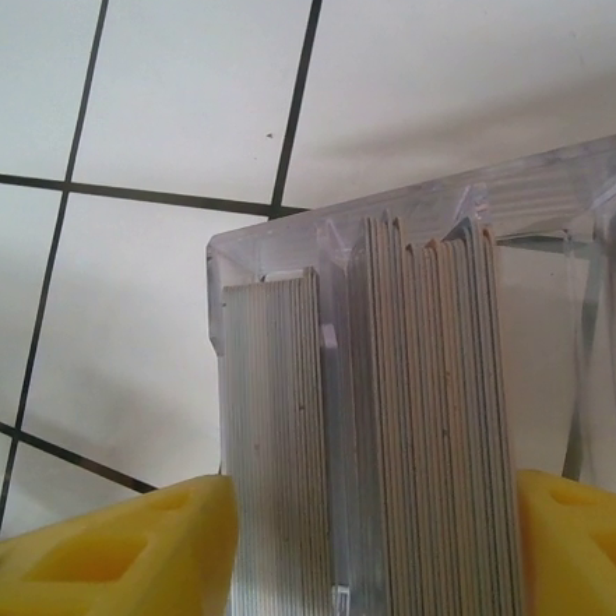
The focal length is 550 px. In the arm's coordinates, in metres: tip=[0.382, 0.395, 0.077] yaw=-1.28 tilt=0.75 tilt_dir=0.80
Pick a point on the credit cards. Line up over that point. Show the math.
Credit cards: at (425, 416)
Spot straight below the gripper: (366, 501)
Gap right in the picture ≈ 0.014 m
Gap up in the picture ≈ 0.015 m
Picture right, in the arm's axes = (cos(yaw), sin(yaw)) = (cos(-1.28), sin(-1.28)) = (0.287, -0.958)
Picture up, in the arm's axes = (-sin(yaw), cos(yaw)) = (0.958, 0.287)
Move = gap right × picture right + gap up × picture up = 0.014 × (0.287, -0.958) + 0.015 × (0.958, 0.287) = (0.018, -0.009) m
New position = tip + move = (0.382, 0.395) + (0.018, -0.009) = (0.400, 0.386) m
Distance to move = √(0.018² + (-0.009)²) = 0.02012 m
Lined up before moving (within 0.02 m)? 0.02012 ≥ 0.02, so no
